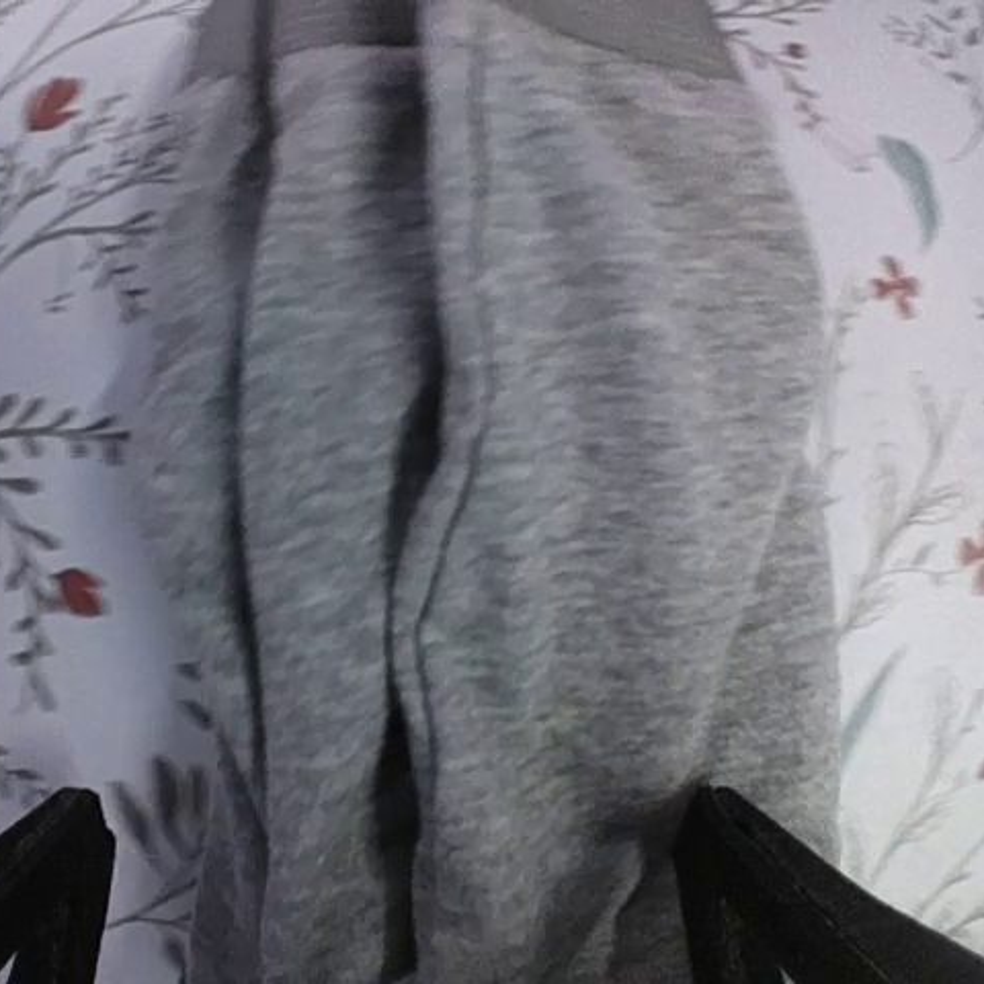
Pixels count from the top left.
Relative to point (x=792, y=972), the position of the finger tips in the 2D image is higher.
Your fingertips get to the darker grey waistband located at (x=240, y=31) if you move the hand 3.1 cm to the left, 11.8 cm up and 8.3 cm forward.
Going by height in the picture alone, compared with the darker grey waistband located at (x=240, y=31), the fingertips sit lower.
